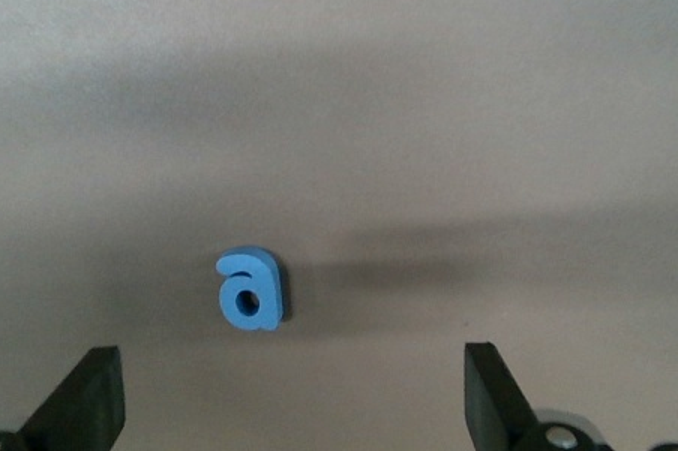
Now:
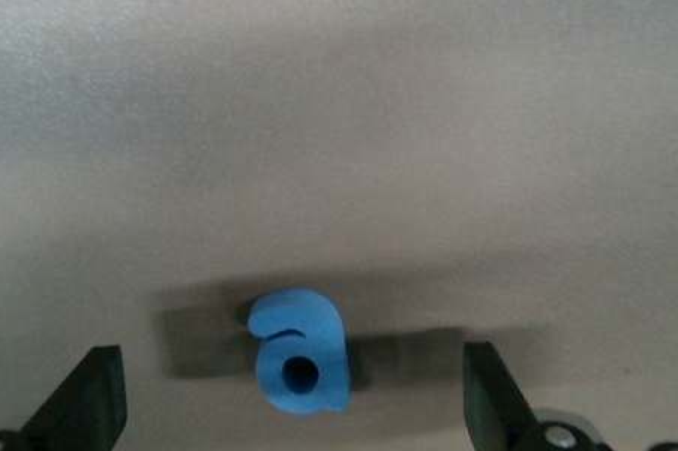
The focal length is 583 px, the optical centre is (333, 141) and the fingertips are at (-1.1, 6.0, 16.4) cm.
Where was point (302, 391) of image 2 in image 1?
[249, 314]
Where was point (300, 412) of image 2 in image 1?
[246, 328]
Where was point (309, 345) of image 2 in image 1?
[254, 283]
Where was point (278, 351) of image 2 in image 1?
[233, 285]
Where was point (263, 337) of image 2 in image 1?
[226, 275]
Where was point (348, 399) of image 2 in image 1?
[278, 321]
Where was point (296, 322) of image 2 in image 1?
[248, 267]
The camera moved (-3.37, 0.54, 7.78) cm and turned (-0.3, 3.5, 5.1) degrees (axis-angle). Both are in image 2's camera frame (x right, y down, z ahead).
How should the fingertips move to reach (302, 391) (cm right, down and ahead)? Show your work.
In image 1: (249, 314)
Lens distortion: small
Without the rotation = (249, 314) rotated by (0.3, -3.5, -5.1) degrees = (228, 321)
Shift in x = 228 - 302 = -74 px
Pixels from centre = 228 - 333 = -105 px
Depth = (focal length × move right - pixels from centre × move ahead) / shift = (583 × (-3.37) - (-105) × 7.78) / (-74) = (-1964.71 - (-816.9)) / (-74) = -1147.81 / (-74) = 15.5 cm
Right of the camera = (x - centre x) × depth / focal length = (302 - 333) × 15.5 / 583 = -0.8 cm
Down from the camera = (y - centre y) × depth / focal length = (391 - 141) × 15.5 / 583 = 6.6 cm
Offset = (right, down, depth) - fingertips = (-0.8, 6.6, 15.5) - (-1.1, 6.0, 16.4) = (0.3, 0.6, -0.9) cm
Between the fingers? yes
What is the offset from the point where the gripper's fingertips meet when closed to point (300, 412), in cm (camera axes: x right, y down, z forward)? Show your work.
In image 1: (246, 328)
Lens distortion: small
Without the rotation = (246, 328) rotated by (0.3, -3.5, -5.1) degrees = (227, 335)
Shift in y = 335 - 412 = -77 px
Pixels from centre = 335 - 141 = 194 px
Depth = (focal length × move down - pixels from centre × move ahead) / shift = (583 × 0.54 - 194 × 7.78) / (-77) = (314.82 - 1509.32) / (-77) = -1194.5 / (-77) = 15.5 cm
Right of the camera = (x - centre x) × depth / focal length = (300 - 333) × 15.5 / 583 = -0.9 cm
Down from the camera = (y - centre y) × depth / focal length = (412 - 141) × 15.5 / 583 = 7.2 cm
Offset = (right, down, depth) - fingertips = (-0.9, 7.2, 15.5) - (-1.1, 6.0, 16.4) = (0.2, 1.2, -0.9) cm
Between the fingers? maybe
